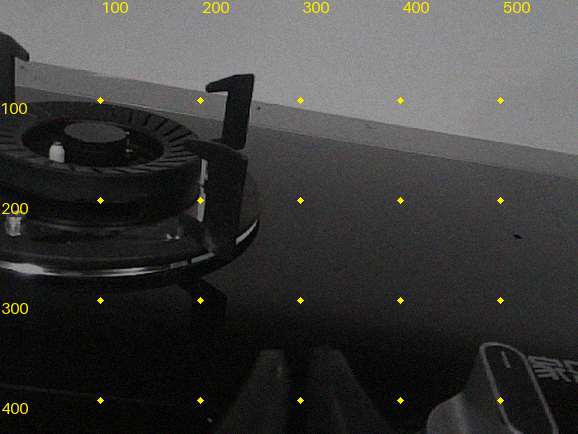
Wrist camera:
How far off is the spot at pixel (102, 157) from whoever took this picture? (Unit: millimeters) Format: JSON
{"estimate_mm": 309}
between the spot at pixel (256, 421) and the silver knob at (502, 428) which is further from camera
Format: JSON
{"estimate": "silver knob at (502, 428)"}
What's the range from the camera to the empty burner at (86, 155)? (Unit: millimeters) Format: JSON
{"estimate_mm": 306}
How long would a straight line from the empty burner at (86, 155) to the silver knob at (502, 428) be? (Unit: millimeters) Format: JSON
{"estimate_mm": 223}
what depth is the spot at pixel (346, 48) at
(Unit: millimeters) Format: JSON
{"estimate_mm": 565}
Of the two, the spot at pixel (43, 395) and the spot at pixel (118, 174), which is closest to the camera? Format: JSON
{"estimate": "spot at pixel (43, 395)"}
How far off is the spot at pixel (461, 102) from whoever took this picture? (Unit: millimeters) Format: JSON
{"estimate_mm": 587}
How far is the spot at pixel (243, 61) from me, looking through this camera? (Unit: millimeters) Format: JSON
{"estimate_mm": 568}
